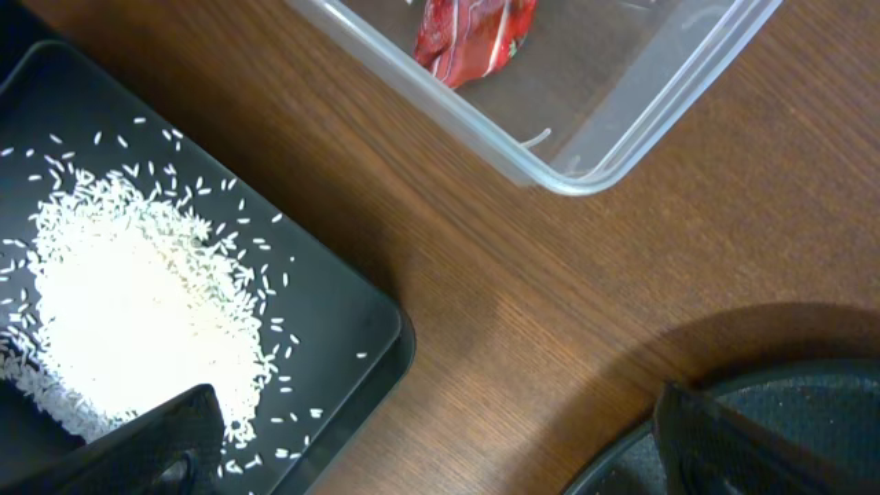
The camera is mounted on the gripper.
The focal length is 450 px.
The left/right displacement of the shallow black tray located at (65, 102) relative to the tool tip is twenty centimetres to the left.
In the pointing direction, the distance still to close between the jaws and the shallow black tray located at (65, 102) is seventeen centimetres.
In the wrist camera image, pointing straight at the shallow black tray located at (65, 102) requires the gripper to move up.
